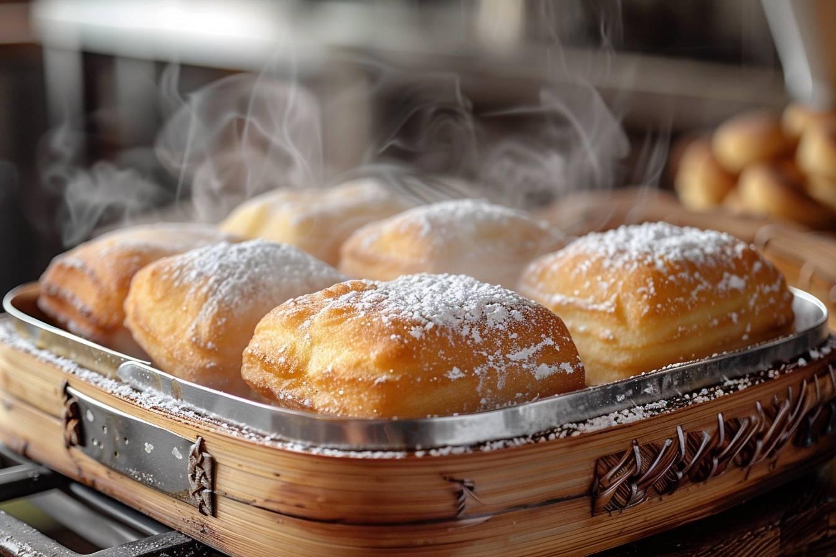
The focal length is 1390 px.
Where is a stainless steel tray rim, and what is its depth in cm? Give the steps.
Location: (478, 421)
Edges: (15, 316), (823, 339)
Size in the image = sqrt((823 - 15)**2 + (339 - 316)**2) = 808 px
True size ~ 20.9 cm
Depth = focal length * true size / size in the image = 1390 * 20.9 / 808 = 36.0 cm
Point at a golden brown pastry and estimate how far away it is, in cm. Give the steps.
Location: (410, 349)
Edges: (244, 352), (575, 349)
Size in the image = sqrt((575 - 244)**2 + (352 - 349)**2) = 331 px
True size ~ 8.9 cm
Depth = focal length * true size / size in the image = 1390 * 8.9 / 331 = 37.4 cm
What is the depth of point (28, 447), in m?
0.453
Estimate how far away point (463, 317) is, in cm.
37.7
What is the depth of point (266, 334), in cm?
38.9
